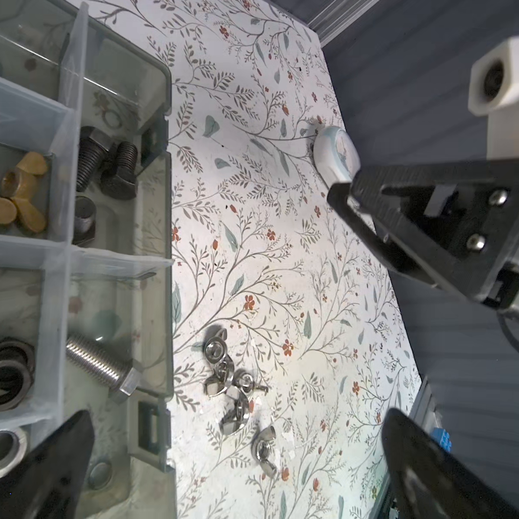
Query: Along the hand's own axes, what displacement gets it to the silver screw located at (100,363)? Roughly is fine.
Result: Left by 8 cm; down by 5 cm; forward by 8 cm.
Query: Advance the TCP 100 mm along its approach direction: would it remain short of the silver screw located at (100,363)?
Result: No.
